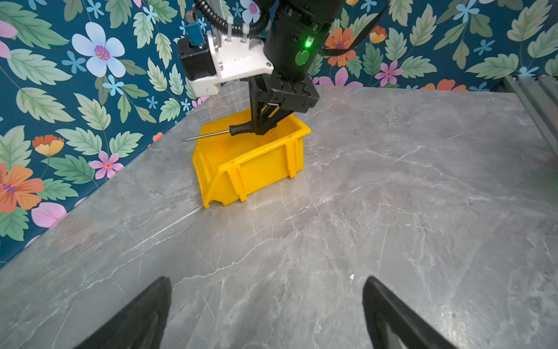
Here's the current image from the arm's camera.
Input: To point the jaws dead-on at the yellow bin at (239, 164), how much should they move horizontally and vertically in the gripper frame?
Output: 0.040 meters left; 0.021 meters down
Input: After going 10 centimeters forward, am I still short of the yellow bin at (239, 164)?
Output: yes
